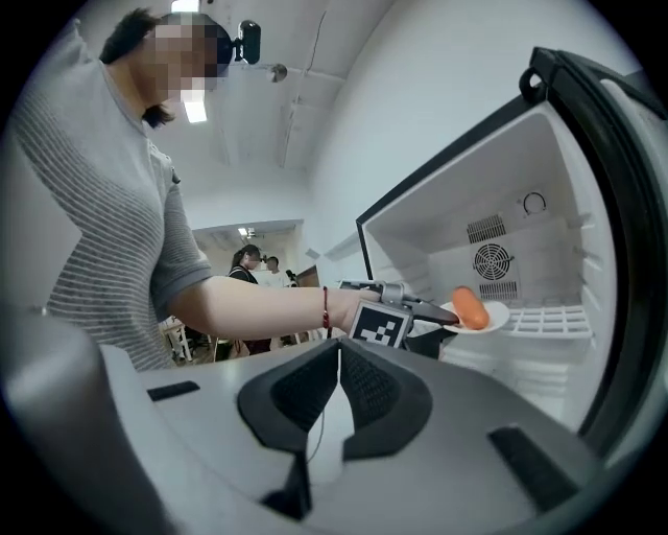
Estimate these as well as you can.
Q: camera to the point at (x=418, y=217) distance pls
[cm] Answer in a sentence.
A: The estimated depth of the point at (x=418, y=217) from the camera is 33 centimetres.
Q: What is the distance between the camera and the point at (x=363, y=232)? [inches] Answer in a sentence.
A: From the viewpoint of this photo, the point at (x=363, y=232) is 14 inches away.
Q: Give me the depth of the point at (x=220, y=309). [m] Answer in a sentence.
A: Along the camera's viewing axis, the point at (x=220, y=309) is 0.18 metres out.
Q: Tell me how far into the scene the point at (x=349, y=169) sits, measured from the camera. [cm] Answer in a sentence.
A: The camera sees the point at (x=349, y=169) at a depth of 148 centimetres.
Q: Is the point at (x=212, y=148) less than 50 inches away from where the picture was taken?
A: no
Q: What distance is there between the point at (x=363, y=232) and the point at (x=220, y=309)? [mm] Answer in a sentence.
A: The segment joining the point at (x=363, y=232) and the point at (x=220, y=309) has a length of 319 millimetres.
